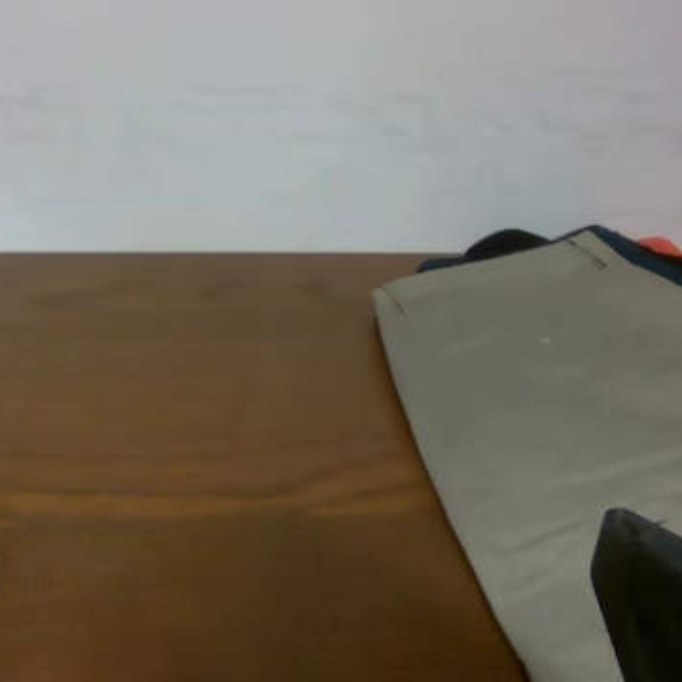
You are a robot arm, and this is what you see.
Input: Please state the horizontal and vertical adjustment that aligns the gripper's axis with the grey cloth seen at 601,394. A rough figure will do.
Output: 0.19 metres right, then 0.11 metres down
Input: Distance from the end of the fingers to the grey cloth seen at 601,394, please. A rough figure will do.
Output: 0.33 metres
